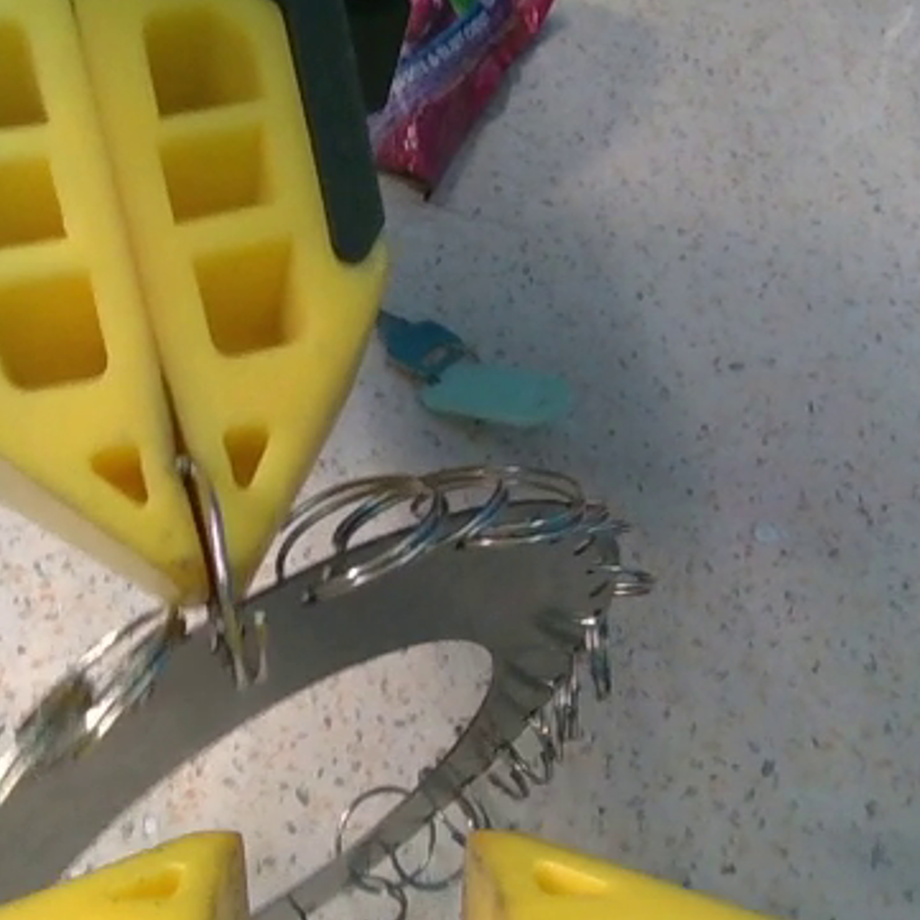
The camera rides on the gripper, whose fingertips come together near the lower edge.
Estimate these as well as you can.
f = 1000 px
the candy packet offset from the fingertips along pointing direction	36.8 cm
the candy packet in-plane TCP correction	right by 5.2 cm, up by 7.6 cm
